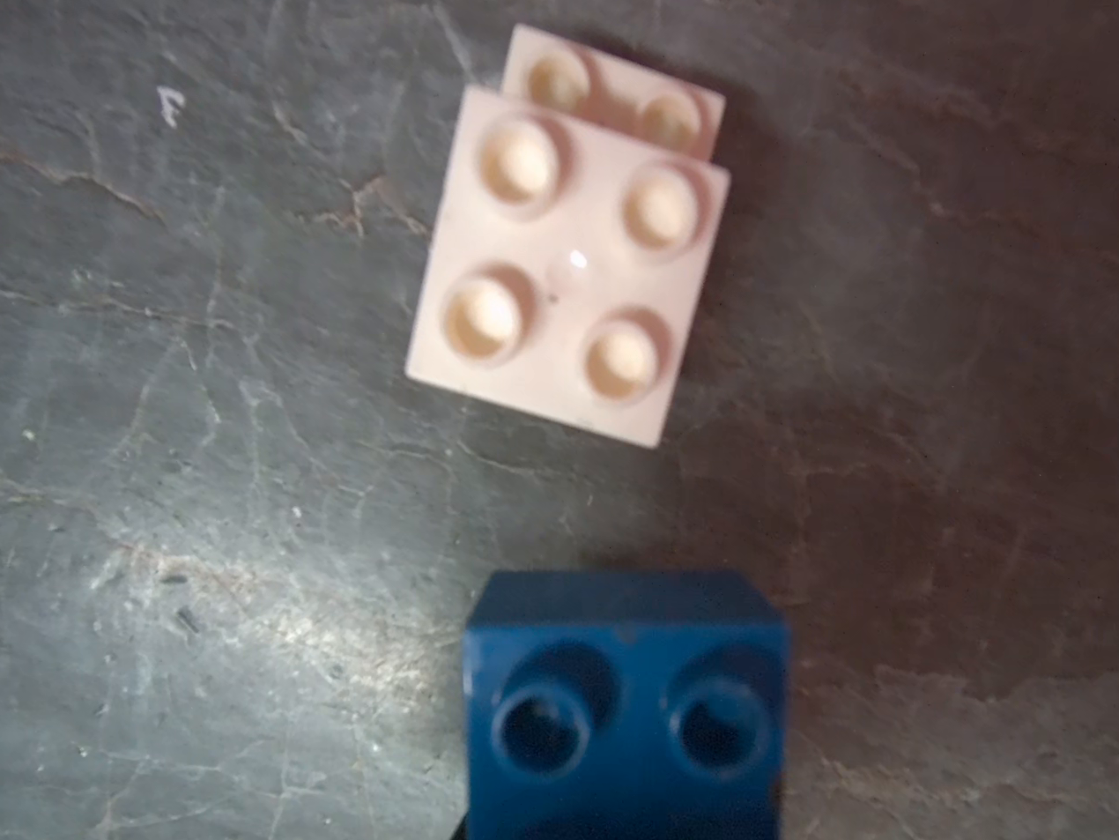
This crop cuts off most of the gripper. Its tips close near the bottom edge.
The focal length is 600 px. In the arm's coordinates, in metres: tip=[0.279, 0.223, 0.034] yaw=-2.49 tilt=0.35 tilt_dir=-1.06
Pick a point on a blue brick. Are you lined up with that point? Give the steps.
Blue brick: pixel (624, 663)
Spot straight below the gripper: (597, 737)
Offset right in the picture ≈ 0.001 m
Offset up in the picture ≈ 0.039 m
Picture right, in the arm's axes = (cos(yaw), sin(yaw)) = (cos(-2.49), sin(-2.49)) = (-0.795, -0.606)
Picture up, in the arm's axes = (-sin(yaw), cos(yaw)) = (0.606, -0.795)
Move = offset right · picture right + offset up · picture up = 0.001 · (-0.795, -0.606) + 0.039 · (0.606, -0.795) = (0.023, -0.032) m
New position = tip + move = (0.279, 0.223) + (0.023, -0.032) = (0.302, 0.191) m
Length of the move = √(0.023² + (-0.032)²) = 0.039 m
Lined up (within 0.02 m)? 0.039 ≥ 0.02, so no
